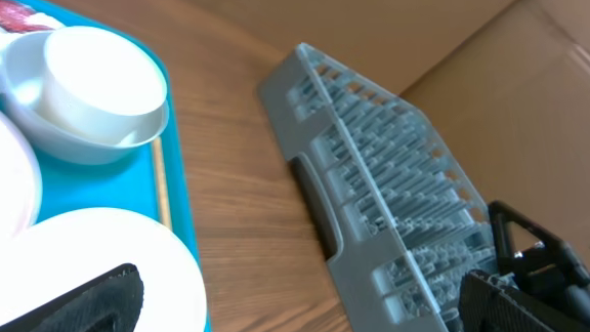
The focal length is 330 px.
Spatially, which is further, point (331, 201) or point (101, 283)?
point (331, 201)

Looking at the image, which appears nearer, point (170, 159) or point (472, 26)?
point (170, 159)

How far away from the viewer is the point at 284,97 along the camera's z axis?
51.3 cm

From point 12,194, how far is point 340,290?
0.33 meters

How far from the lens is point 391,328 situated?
14.07 inches

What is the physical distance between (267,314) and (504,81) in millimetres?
873

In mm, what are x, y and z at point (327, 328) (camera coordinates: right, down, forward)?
(35, 175, 357)

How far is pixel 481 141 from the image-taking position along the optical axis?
0.88 metres

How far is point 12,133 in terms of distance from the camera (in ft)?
0.76

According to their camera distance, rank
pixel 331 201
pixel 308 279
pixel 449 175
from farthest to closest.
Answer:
pixel 449 175 > pixel 331 201 > pixel 308 279

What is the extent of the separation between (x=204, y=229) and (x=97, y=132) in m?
0.13

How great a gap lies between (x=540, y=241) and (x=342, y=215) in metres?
0.21

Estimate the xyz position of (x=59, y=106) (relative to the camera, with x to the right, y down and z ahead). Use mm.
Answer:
(-161, -41, 229)

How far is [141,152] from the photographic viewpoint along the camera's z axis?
0.33 meters

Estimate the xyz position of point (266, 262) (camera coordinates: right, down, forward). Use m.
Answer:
(-0.030, 0.103, 0.355)

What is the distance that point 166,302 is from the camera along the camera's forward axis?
0.23 metres

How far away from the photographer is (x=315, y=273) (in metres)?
0.40

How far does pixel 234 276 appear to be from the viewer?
0.32m

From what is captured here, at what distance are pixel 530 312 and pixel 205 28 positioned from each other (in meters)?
0.59

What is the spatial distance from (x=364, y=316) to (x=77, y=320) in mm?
362

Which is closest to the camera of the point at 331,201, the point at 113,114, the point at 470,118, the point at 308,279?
the point at 113,114

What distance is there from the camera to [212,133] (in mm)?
417

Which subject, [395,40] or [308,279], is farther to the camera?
[395,40]
